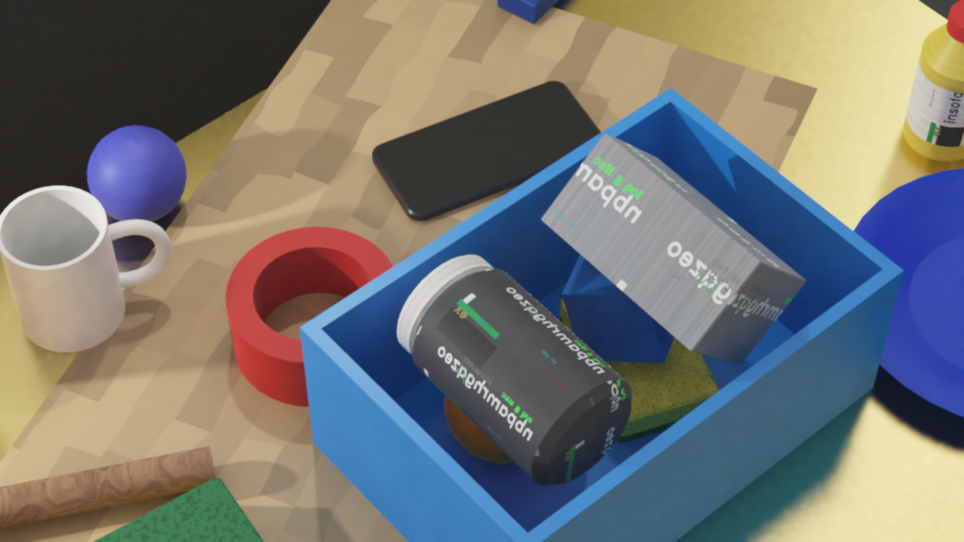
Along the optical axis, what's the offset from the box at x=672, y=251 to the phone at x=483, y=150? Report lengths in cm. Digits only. 25
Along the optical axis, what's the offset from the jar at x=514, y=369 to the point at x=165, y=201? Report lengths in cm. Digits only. 23
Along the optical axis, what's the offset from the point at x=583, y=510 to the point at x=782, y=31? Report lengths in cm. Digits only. 41
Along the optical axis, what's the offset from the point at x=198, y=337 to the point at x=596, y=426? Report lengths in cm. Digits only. -19
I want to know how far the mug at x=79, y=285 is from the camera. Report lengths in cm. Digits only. 125
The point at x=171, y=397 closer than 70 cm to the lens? Nope.
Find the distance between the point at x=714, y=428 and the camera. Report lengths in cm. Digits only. 114
